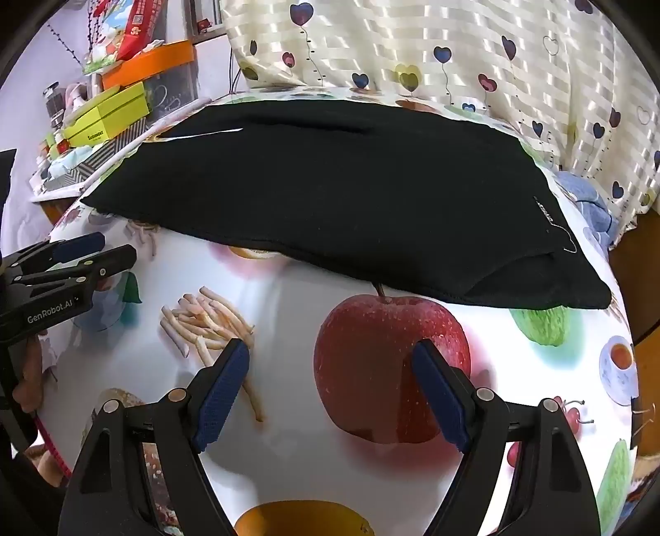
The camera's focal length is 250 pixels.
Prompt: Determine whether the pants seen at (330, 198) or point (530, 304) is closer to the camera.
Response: point (530, 304)

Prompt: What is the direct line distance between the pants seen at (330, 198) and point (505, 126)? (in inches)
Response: 20.0

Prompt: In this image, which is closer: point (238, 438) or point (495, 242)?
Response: point (238, 438)

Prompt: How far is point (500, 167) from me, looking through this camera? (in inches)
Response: 8.7

